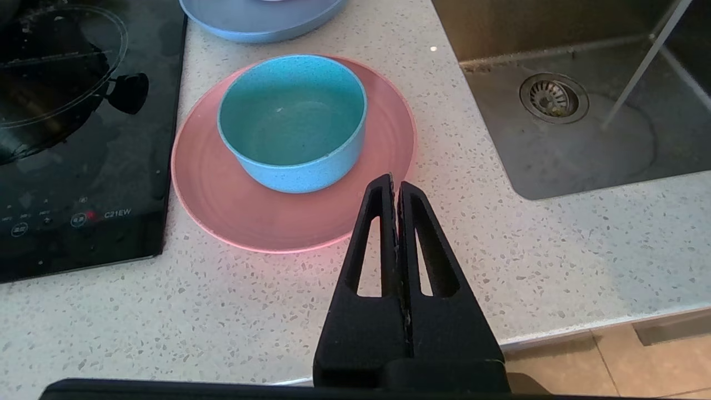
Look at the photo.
Turned upside down by a half turn, would the image show the drain in its left half? Yes
Imagine wiping the image blank with a sideways stroke beginning at the right border. Does the drain vanish ahead of the centre point? Yes
